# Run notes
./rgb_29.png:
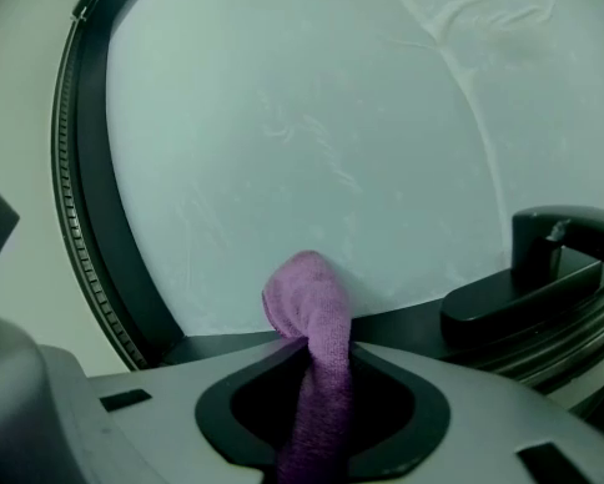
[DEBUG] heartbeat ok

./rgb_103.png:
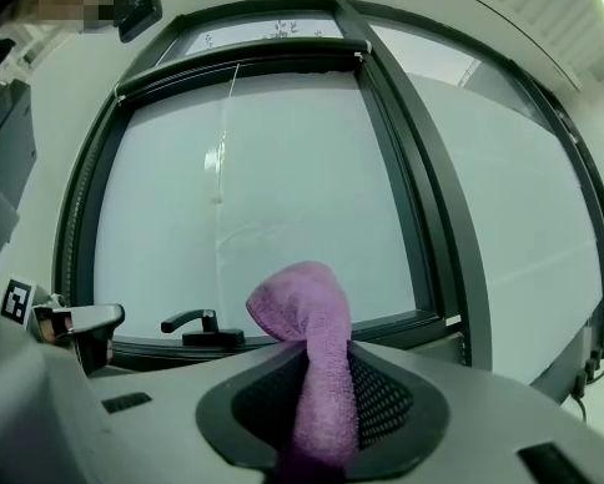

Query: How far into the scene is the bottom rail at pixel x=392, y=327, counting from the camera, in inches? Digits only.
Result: 10.9
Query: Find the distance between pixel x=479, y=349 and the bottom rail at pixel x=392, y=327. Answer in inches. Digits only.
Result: 7.4
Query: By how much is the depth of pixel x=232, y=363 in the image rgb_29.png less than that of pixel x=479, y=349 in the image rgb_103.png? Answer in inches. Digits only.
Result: 5.9
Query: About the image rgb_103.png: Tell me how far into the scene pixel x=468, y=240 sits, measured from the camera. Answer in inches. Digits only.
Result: 10.3
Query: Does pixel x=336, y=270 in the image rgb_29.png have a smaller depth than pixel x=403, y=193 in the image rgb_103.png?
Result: Yes.
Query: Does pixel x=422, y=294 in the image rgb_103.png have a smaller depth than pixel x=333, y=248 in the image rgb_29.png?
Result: No.
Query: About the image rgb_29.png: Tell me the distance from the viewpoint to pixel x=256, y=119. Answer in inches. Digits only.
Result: 5.0
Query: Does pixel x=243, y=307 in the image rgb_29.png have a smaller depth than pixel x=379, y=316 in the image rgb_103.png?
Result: Yes.
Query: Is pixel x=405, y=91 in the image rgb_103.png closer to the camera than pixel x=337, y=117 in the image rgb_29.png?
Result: No.
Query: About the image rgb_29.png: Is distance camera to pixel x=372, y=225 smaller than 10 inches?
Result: Yes.
